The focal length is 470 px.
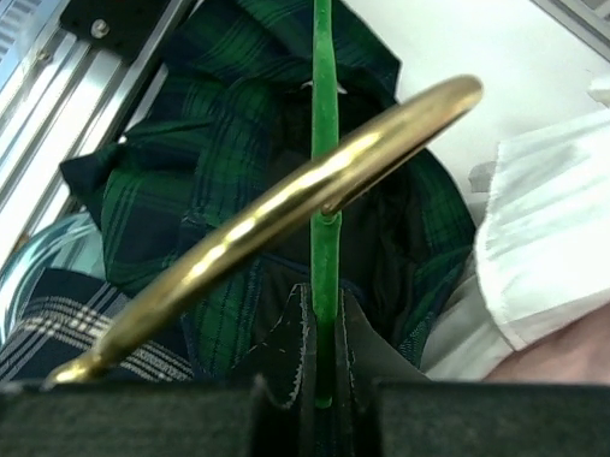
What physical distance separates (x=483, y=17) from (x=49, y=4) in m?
0.47

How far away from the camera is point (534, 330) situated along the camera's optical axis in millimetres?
195

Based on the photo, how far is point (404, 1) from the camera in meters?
0.55

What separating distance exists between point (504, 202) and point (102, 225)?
0.872 ft

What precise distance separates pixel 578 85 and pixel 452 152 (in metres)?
0.22

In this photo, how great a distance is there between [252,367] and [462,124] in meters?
0.51

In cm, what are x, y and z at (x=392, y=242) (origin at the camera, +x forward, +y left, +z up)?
(35.5, -6.7, -1.1)

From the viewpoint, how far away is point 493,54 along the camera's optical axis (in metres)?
0.56

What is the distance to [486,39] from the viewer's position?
1.855 feet

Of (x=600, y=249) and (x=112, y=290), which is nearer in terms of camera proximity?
(x=600, y=249)

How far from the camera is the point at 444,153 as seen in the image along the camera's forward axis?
1.713ft

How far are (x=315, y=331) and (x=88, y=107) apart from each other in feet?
1.32

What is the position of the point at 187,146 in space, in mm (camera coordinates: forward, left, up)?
(357, 87, 61)

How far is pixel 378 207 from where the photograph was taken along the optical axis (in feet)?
1.20

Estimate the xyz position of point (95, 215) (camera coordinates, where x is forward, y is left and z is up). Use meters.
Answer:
(0.342, 0.148, 0.009)

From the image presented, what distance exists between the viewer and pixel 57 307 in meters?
0.28

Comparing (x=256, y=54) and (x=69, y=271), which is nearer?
(x=69, y=271)

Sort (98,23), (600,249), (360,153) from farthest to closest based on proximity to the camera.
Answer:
(98,23)
(600,249)
(360,153)

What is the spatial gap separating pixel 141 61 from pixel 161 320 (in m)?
0.43

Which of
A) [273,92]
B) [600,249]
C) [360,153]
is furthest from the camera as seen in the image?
[273,92]

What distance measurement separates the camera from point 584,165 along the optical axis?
22.7 centimetres

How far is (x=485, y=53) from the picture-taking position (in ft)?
1.84

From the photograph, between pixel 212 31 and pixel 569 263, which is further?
pixel 212 31
